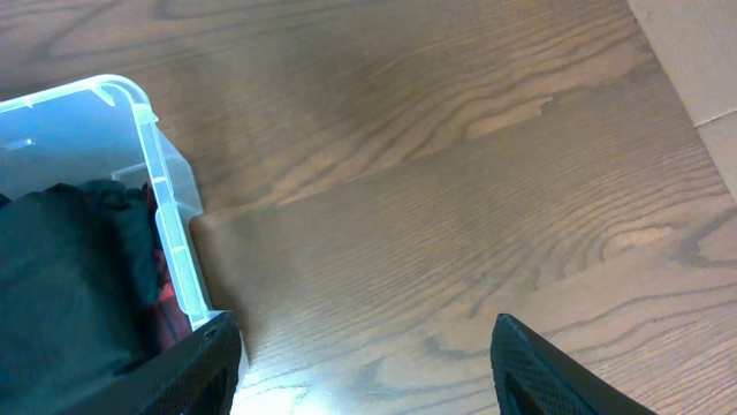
Question: How far does the TCP still need to travel forward to reach the level of the black cloth at (x=73, y=345), in millimeters?
Answer: About 118 millimeters.

Question: I need to point straight at the black cloth at (x=73, y=345). How much left/right, how much up/down, in millimeters?
Answer: Left 201 millimeters and down 121 millimeters.

